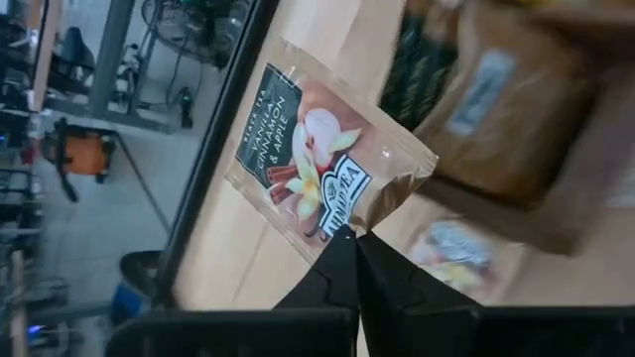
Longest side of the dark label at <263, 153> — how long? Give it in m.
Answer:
Around 0.041 metres long.
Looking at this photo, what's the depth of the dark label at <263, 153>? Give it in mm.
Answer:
The depth is 129 millimetres.
